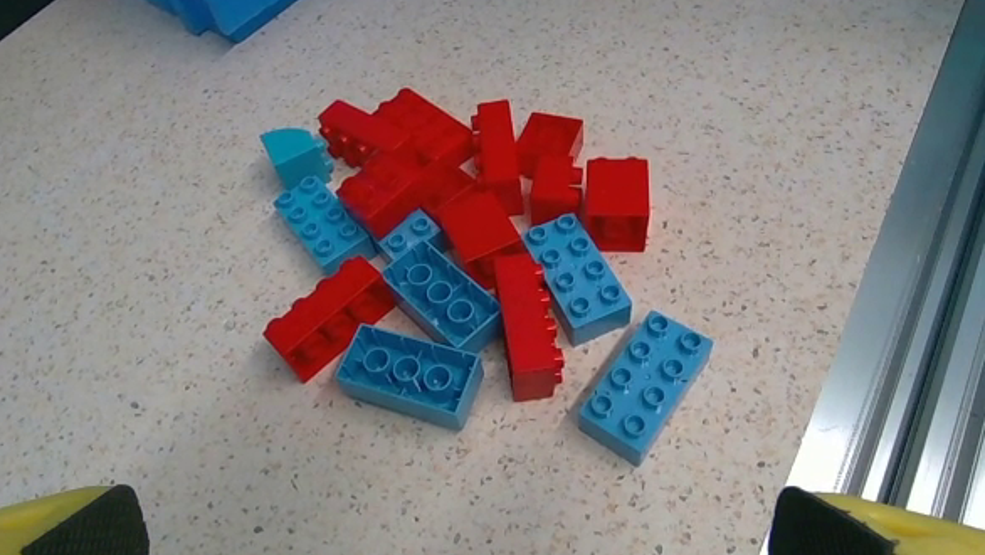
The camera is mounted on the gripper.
If a pointer moved straight across the picture from right to left, would it pass the red lego seen at (310, 335) before the light-blue brick seen at (590, 301)?
a: no
b: yes
Answer: a
Is the statement 'the blue brick seen at (636, 397) is to the right of the gripper, as the camera sees it' false or true?
a: true
b: false
Answer: a
To move the red lego seen at (310, 335) off the picture by the shortest route, should it be slid left or right?
a: right
b: left
Answer: b
